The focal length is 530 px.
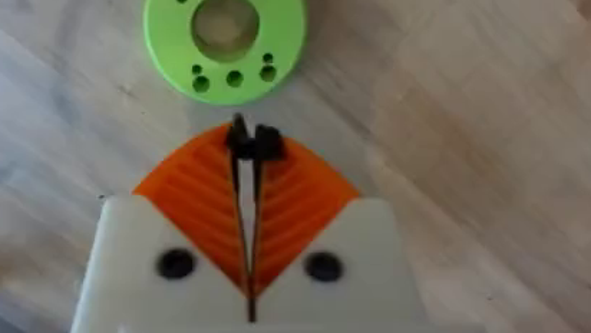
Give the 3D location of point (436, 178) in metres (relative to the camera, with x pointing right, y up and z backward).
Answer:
(0.093, -0.008, -0.362)

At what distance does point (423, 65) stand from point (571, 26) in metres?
0.090

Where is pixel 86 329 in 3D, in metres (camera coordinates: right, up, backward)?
(-0.048, -0.037, -0.117)

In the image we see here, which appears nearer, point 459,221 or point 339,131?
point 339,131

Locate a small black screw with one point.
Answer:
[254, 144]

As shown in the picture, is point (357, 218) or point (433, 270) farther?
point (433, 270)

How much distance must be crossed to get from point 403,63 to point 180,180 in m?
0.197

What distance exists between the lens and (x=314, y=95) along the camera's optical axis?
1.057 feet

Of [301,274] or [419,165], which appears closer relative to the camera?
[301,274]

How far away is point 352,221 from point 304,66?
0.560ft

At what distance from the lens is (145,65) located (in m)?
0.297

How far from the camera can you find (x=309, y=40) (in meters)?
0.306

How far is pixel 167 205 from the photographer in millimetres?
160

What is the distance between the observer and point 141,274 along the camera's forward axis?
0.133 m

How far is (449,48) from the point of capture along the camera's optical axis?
323mm

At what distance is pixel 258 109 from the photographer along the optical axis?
320mm

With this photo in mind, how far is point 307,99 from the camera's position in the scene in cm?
32.3

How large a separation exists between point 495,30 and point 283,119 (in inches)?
5.37
